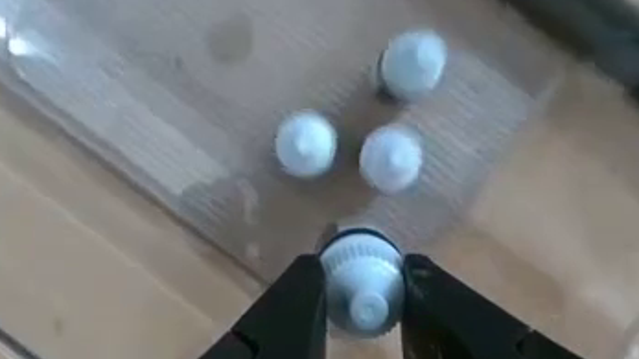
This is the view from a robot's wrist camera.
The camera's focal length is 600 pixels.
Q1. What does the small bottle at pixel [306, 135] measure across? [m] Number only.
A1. 0.021

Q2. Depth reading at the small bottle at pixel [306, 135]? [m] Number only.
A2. 0.200

